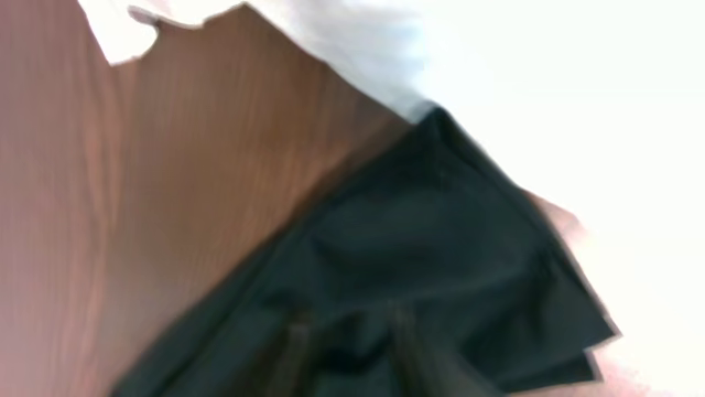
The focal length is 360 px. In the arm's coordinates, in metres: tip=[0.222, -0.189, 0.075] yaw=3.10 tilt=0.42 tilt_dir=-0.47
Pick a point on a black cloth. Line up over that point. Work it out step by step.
Black cloth: pixel (419, 231)
Spot straight below the gripper: (417, 226)
Error right in the image ≈ 0.000 m
Error up in the image ≈ -0.002 m
Image right, in the arm's axes = (cos(yaw), sin(yaw)) = (cos(3.10), sin(3.10)) = (-0.999, 0.042)
Image up, in the arm's axes = (-sin(yaw), cos(yaw)) = (-0.042, -0.999)
Move = error right * image right + error up * image up = 0.000 * (-0.999, 0.042) + (-0.002) * (-0.042, -0.999) = (0.000, 0.002) m
Goal = tip + move = (0.222, -0.189) + (0.000, 0.002) = (0.222, -0.187) m
Length of the move = sqrt(0.000^2 + 0.002^2) = 0.002 m
Lined up before moving (within 0.02 m)? 0.002 < 0.02, so yes
